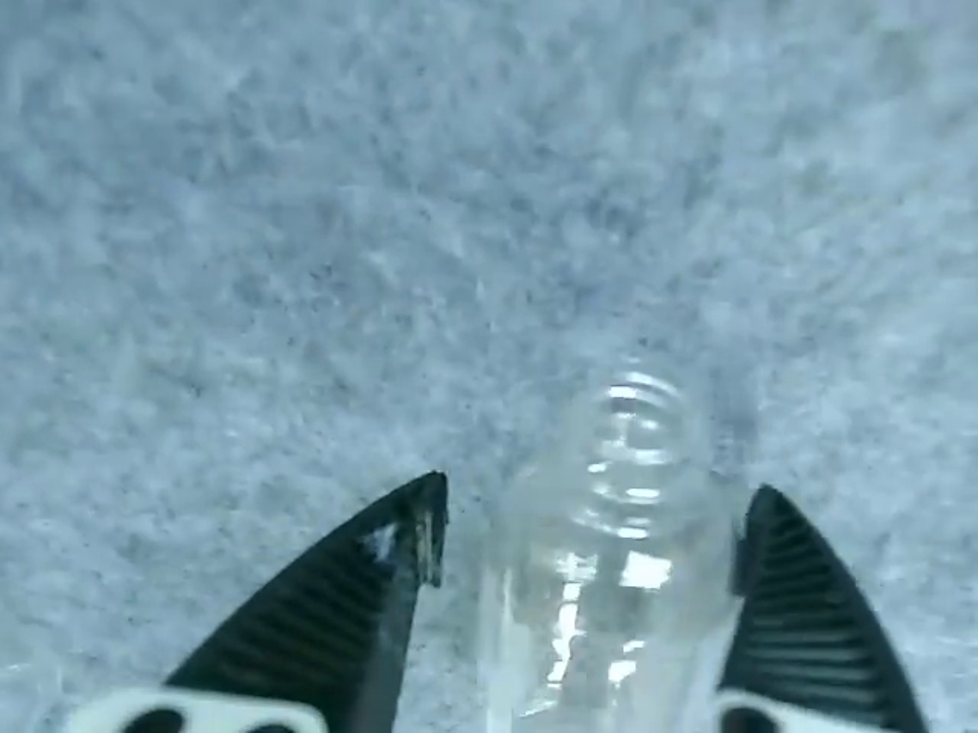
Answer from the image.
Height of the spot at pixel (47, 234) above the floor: 0.0 centimetres
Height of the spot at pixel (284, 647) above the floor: 5.0 centimetres
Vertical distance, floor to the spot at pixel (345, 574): 3.5 centimetres
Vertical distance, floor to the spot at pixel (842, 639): 4.1 centimetres
